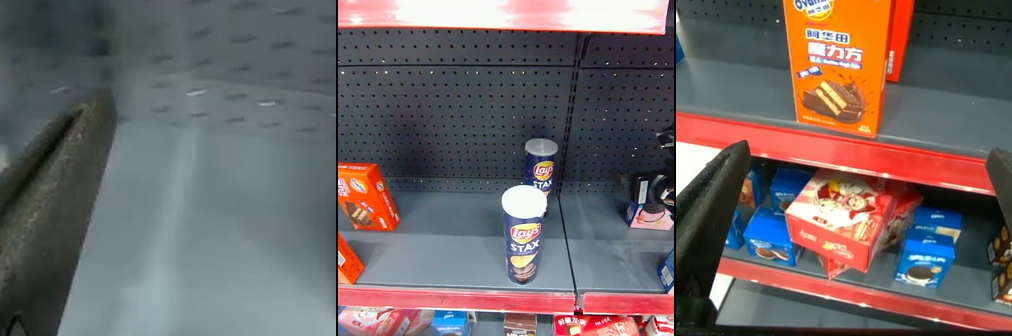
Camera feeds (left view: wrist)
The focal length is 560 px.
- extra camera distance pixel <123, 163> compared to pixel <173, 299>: 2.3 in.
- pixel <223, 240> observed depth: 13.9 in.
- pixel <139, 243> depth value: 14.0 in.
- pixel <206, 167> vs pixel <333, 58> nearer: Pixel <333, 58>.
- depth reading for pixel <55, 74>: 14.0 in.
